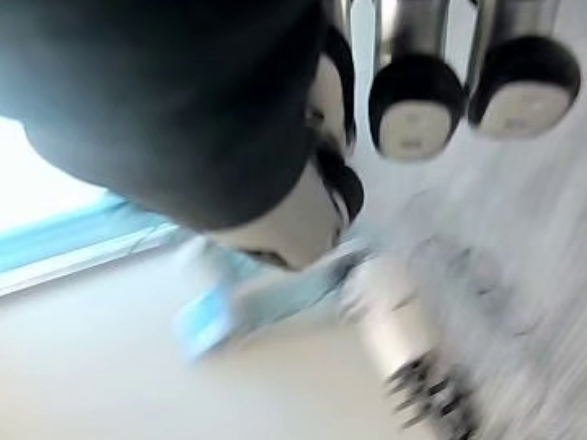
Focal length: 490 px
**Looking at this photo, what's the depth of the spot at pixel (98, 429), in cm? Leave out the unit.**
166.3

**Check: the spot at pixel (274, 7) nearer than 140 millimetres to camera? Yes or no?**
Yes

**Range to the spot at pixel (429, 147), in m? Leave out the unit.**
0.156

